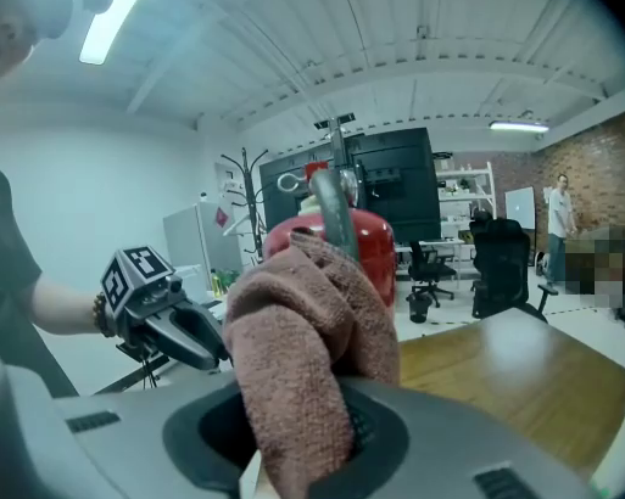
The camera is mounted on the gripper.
A string stretched from point (406, 297) to point (227, 211) would measure 2.60 m.
Between point (183, 234) and point (457, 256), the lens is nearest to point (183, 234).
The photo places point (431, 278) at a depth of 2.26 m.
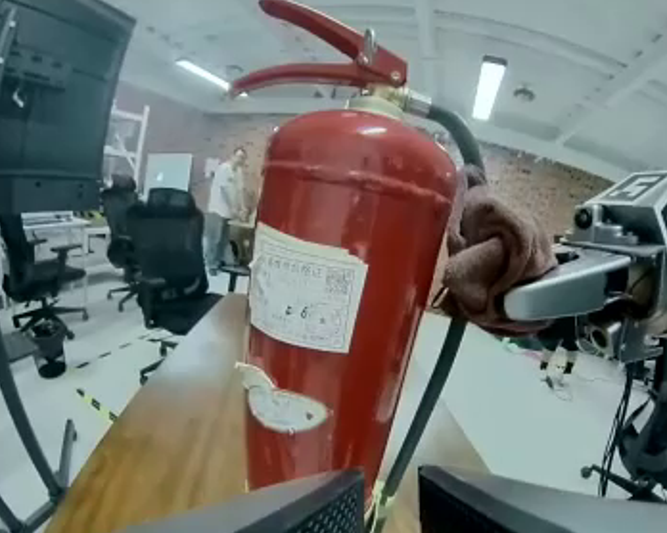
A string stretched from the wooden table seen at (142, 459) to point (524, 229) would measure 0.50 m.
Between the wooden table seen at (142, 459) and point (340, 292), the lens is nearest to point (340, 292).
The photo places the extinguisher seen at (347, 296) at a depth of 0.15 m.
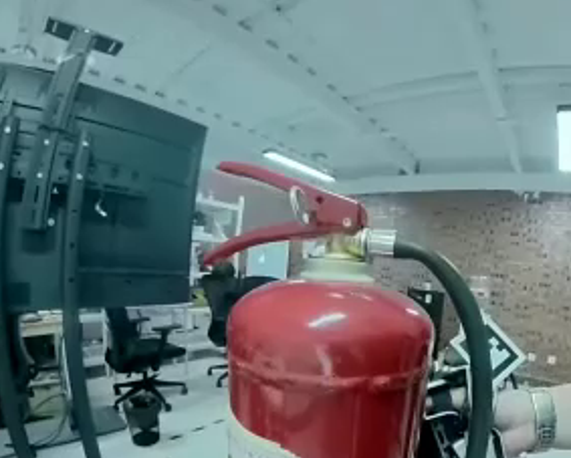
A string stretched from point (233, 253) to the extinguisher seen at (323, 408) would measure 0.13 m.
Between the extinguisher seen at (323, 408) and point (212, 253), the lens is nearest to the extinguisher seen at (323, 408).
The photo places point (493, 120) at a depth of 2.74 m.
